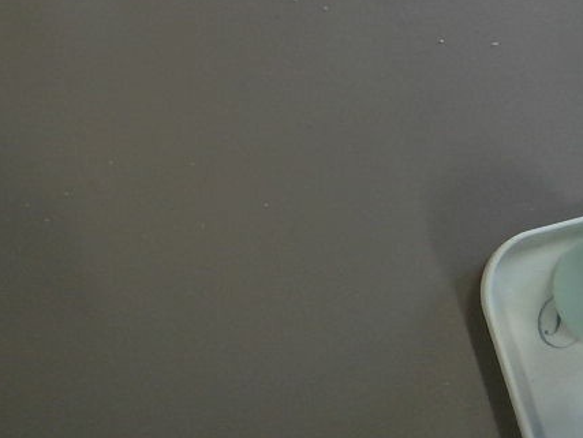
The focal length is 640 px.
Q1. Where along the depth axis is the surface at (x=247, y=66), counting from the camera? Reply in plain English.
A1. Depth: 13.2 in.

Q2. What depth does the camera see the surface at (x=311, y=238) at? Reply in plain English.
A2. 13.0 in, roughly.

Q3. What is the depth value of the surface at (x=459, y=63)? Reply in plain English.
A3. 14.0 in or so.

Q4. What's the distance from my viewpoint to the surface at (x=362, y=255)? Reply in plain English.
A4. Roughly 13.1 in from the viewpoint.

